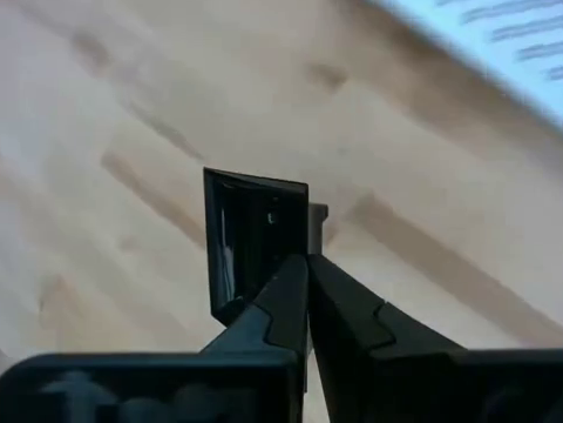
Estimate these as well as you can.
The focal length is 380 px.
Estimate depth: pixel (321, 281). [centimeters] 8.6 cm
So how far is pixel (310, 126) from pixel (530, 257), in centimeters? 13.0 cm
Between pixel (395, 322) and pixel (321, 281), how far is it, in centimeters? 2.2 cm
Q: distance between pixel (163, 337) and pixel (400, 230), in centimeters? 16.7 cm
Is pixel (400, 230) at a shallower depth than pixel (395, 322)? no
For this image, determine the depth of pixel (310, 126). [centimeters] 21.4 cm
